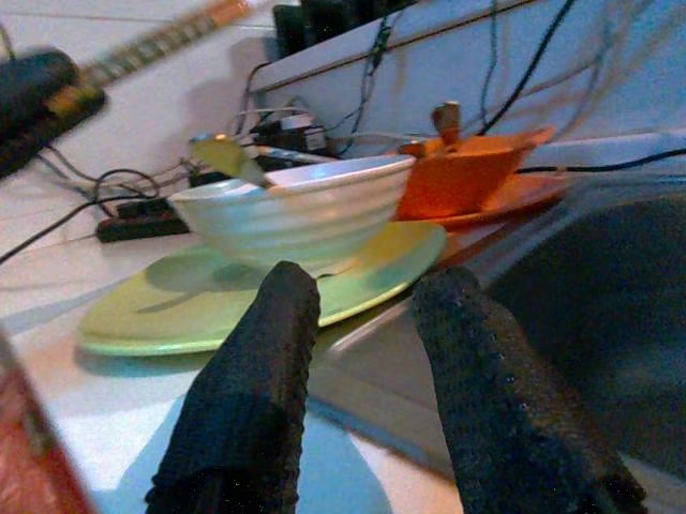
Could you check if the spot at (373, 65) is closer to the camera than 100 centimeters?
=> yes
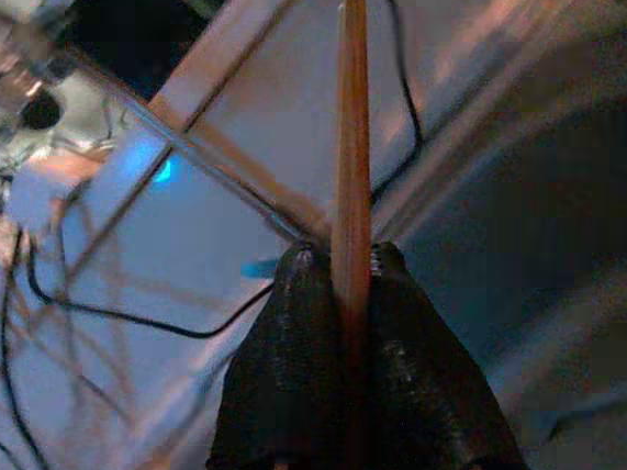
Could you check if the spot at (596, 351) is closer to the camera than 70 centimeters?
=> yes
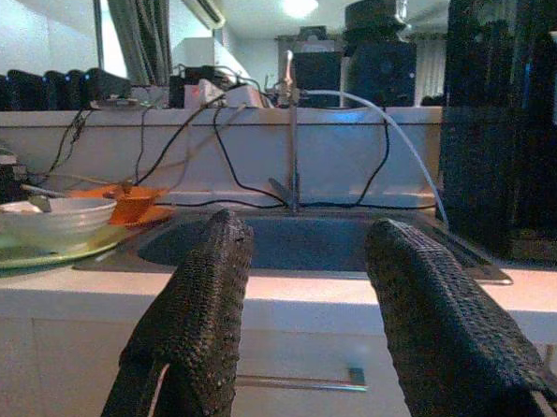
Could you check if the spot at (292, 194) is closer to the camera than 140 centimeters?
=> yes
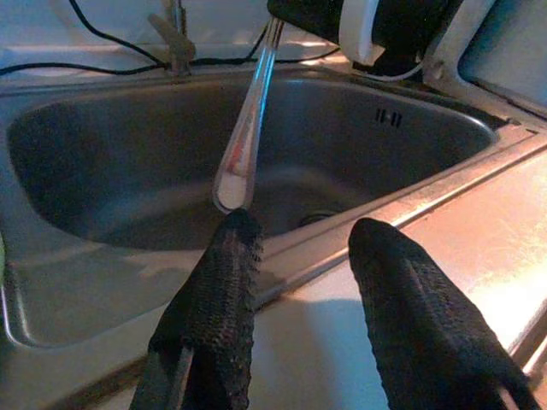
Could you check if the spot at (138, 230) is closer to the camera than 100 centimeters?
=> yes
